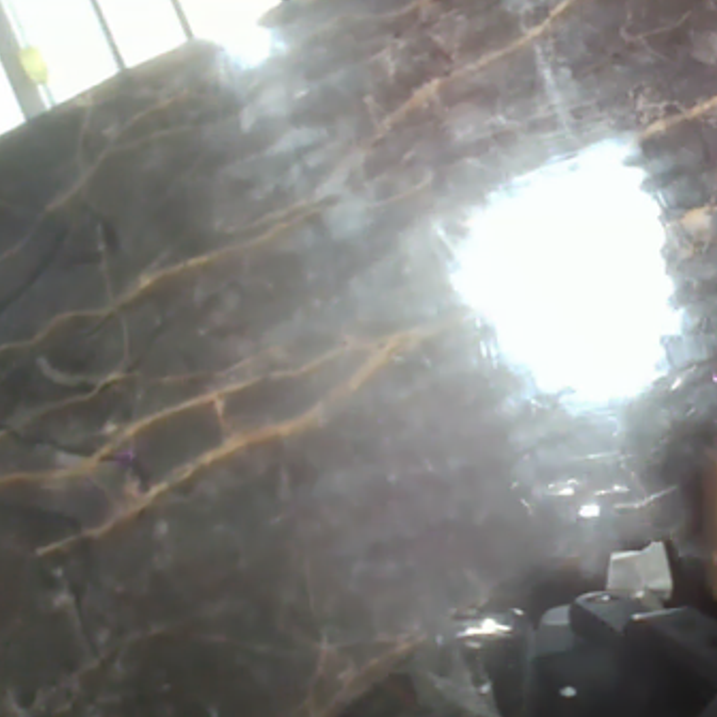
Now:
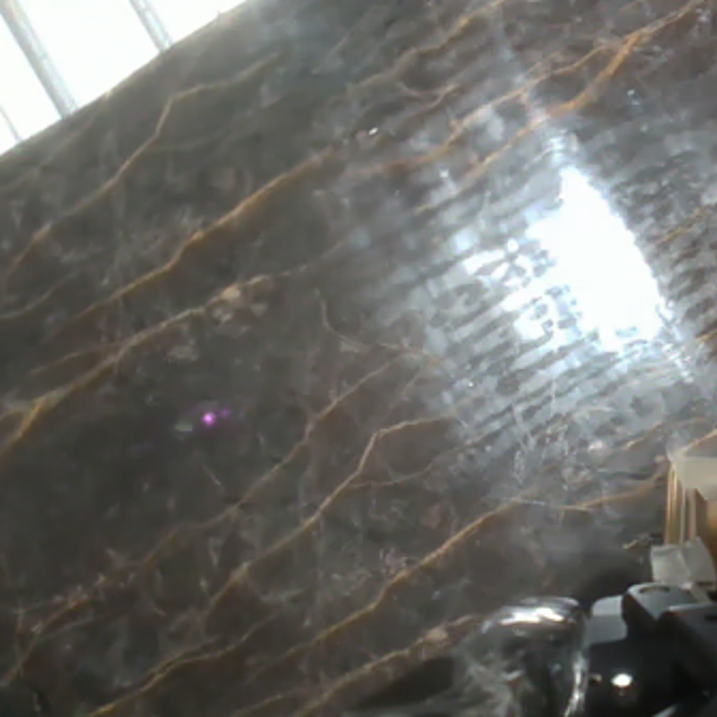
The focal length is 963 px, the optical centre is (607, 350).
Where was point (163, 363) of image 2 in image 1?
out of view
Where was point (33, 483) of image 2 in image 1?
out of view
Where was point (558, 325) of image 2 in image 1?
out of view
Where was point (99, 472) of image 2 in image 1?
out of view
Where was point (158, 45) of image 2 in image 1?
out of view
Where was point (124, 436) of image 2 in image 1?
out of view
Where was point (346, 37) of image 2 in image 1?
out of view
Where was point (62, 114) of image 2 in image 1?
out of view
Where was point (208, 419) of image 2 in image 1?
out of view
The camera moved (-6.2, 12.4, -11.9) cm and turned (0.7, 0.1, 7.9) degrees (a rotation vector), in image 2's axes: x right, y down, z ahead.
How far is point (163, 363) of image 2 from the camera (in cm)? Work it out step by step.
Match in image 1: out of view, so can't triangulate
Depth ≈ 35.9 cm
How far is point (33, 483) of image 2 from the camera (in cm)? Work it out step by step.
Match in image 1: out of view, so can't triangulate
Depth ≈ 35.8 cm
